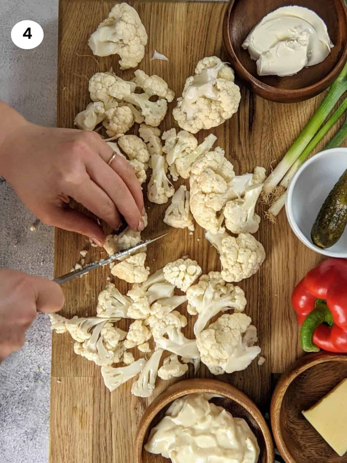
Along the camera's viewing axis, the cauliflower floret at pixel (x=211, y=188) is 678 millimeters out.
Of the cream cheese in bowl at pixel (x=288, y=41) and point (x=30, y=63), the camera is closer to the cream cheese in bowl at pixel (x=288, y=41).
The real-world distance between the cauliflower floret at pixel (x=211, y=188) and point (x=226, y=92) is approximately 96 millimeters.
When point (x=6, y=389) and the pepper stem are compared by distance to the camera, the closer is the pepper stem.
